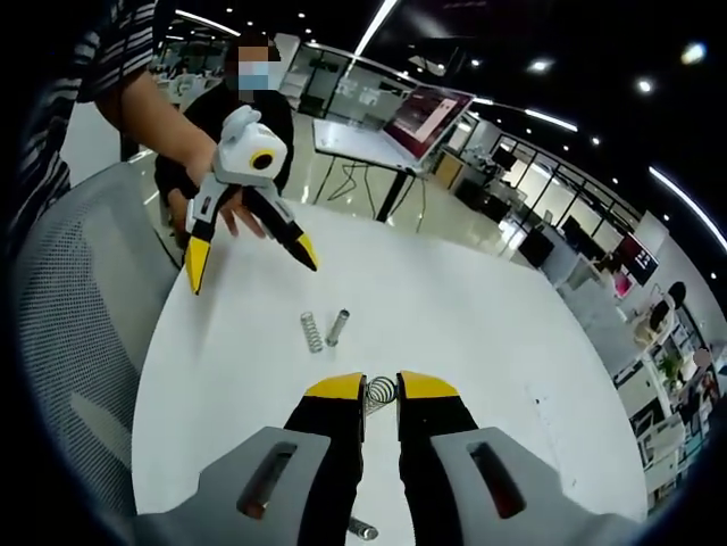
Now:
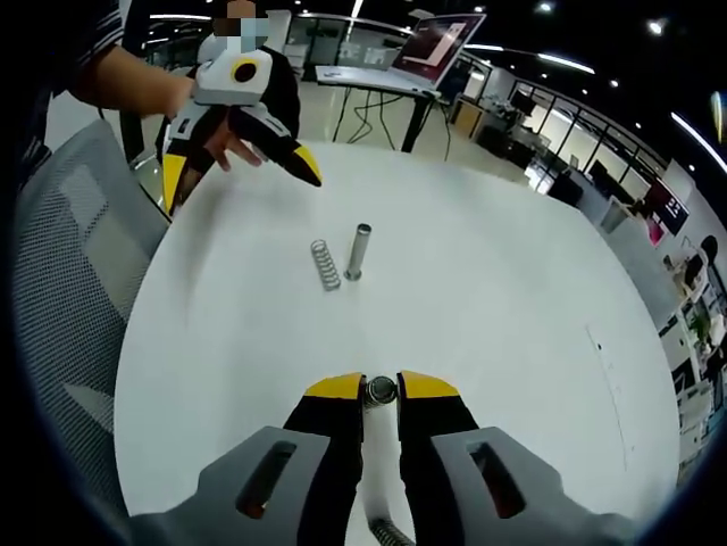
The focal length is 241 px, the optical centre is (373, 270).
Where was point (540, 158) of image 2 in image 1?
[515, 212]
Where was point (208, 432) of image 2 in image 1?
[224, 452]
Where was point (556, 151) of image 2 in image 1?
[531, 206]
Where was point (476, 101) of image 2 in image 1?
[458, 154]
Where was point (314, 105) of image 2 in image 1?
[302, 139]
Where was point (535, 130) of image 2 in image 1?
[513, 184]
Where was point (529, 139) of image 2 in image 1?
[506, 193]
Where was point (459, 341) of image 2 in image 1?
hidden
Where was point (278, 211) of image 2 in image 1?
[274, 278]
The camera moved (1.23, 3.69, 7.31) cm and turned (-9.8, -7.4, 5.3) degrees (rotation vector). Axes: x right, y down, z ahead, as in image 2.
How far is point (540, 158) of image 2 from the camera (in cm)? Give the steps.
In image 1: (515, 212)
Lens distortion: too large to triangulate
Estimated depth ~ 379.9 cm
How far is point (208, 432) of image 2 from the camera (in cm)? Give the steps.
In image 1: (224, 452)
Lens distortion: too large to triangulate
Estimated depth ~ 10.5 cm
